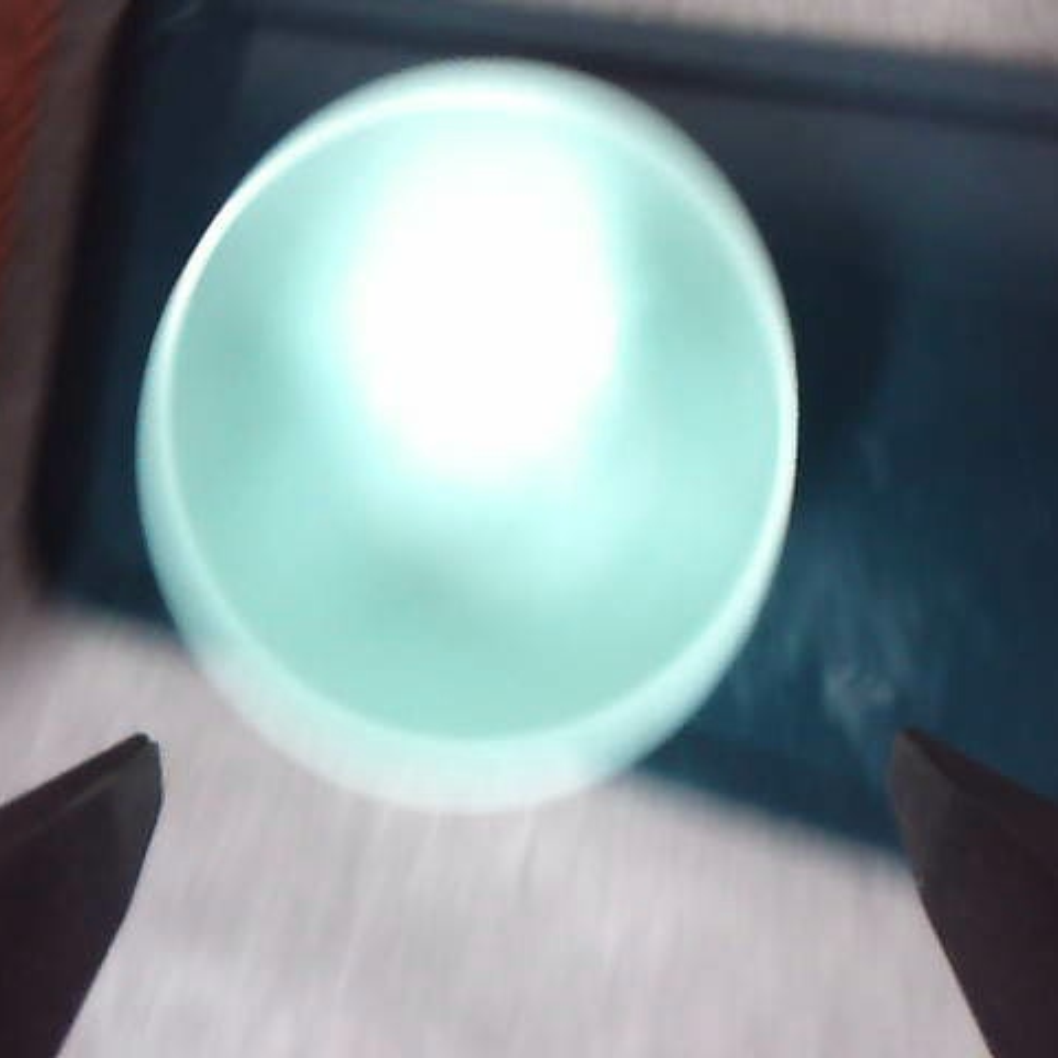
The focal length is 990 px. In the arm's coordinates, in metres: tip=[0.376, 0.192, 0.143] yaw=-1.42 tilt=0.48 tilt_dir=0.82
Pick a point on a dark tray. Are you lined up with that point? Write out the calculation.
Dark tray: at (988, 232)
Going straight down, the gripper lands at: (621, 696)
Error right in the picture ≈ 0.063 m
Error up in the picture ≈ 0.091 m
Picture right, in the arm's axes = (cos(yaw), sin(yaw)) = (cos(-1.42), sin(-1.42)) = (0.150, -0.989)
Picture up, in the arm's axes = (-sin(yaw), cos(yaw)) = (0.989, 0.150)
Move = error right · picture right + error up · picture up = 0.063 · (0.150, -0.989) + 0.091 · (0.989, 0.150) = (0.099, -0.049) m
Goal = tip + move = (0.376, 0.192) + (0.099, -0.049) = (0.475, 0.143) m
Distance to move = √(0.099² + (-0.049)²) = 0.110 m
Lined up (within 0.02 m)? 0.110 ≥ 0.02, so no
